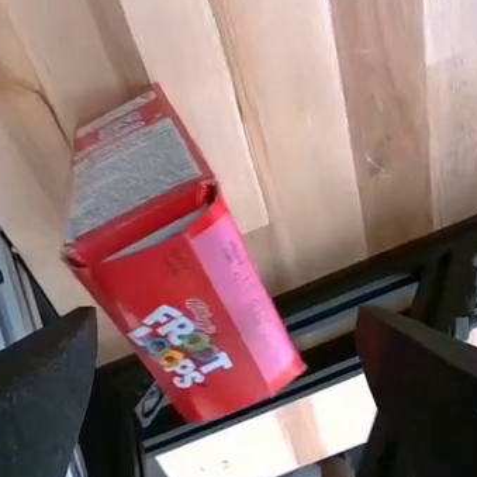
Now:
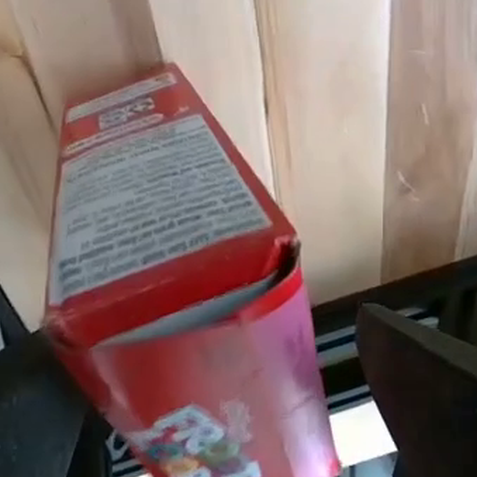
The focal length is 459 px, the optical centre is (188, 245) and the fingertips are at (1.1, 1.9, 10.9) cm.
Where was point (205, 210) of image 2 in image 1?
[163, 174]
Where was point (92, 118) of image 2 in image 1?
[94, 132]
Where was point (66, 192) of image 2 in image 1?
[74, 183]
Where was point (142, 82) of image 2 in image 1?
[132, 100]
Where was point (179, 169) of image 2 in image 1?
[149, 154]
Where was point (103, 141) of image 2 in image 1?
[101, 146]
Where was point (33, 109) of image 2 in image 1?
[51, 131]
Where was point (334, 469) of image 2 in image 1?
[297, 366]
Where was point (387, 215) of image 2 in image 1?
[363, 196]
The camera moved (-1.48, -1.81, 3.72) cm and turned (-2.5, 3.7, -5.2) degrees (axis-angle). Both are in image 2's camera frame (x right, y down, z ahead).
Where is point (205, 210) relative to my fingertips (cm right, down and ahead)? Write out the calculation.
Match in image 1: (163, 174)
Lens distortion: small
Corrected for the turn = (163, 174) rotated by (2.5, -3.7, 5.2) degrees = (140, 150)
Shift in x = 140 − 205 = -65 px
Pixels from centre = 140 − 188 = -48 px
Depth = (focal length × move right − pixels from centre × move ahead) ÷ shift = (459 × (-1.48) − (-48) × 3.72) ÷ (-65) = (-679.32 − (-178.56)) ÷ (-65) = -500.76 ÷ (-65) = 7.7 cm
Right of the camera = (x − centre x) × depth ÷ focal length = (205 − 188) × 7.7 ÷ 459 = 0.3 cm
Down from the camera = (y − centre y) × depth ÷ focal length = (210 − 245) × 7.7 ÷ 459 = -0.6 cm
Offset = (right, down, depth) − fingertips = (0.3, -0.6, 7.7) − (1.1, 1.9, 10.9) = (-0.8, -2.5, -3.2) cm
Between the fingers? no
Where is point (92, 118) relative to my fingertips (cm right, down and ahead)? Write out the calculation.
Match in image 1: (94, 132)
Lens distortion: small
Corrected for the turn = (94, 132) rotated by (2.5, -3.7, 5.2) degrees = (73, 99)
Shift in x = 73 − 92 = -19 px
Pixels from centre = 73 − 188 = -115 px
Depth = (focal length × move right − pixels from centre × move ahead) ÷ shift = (459 × (-1.48) − (-115) × 3.72) ÷ (-19) = (-679.32 − (-427.8)) ÷ (-19) = -251.52 ÷ (-19) = 13.2 cm
Right of the camera = (x − centre x) × depth ÷ focal length = (92 − 188) × 13.2 ÷ 459 = -2.8 cm
Down from the camera = (y − centre y) × depth ÷ focal length = (118 − 245) × 13.2 ÷ 459 = -3.7 cm
Offset = (right, down, depth) − fingertips = (-2.8, -3.7, 13.2) − (1.1, 1.9, 10.9) = (-3.9, -5.6, 2.3) cm
Between the fingers? no
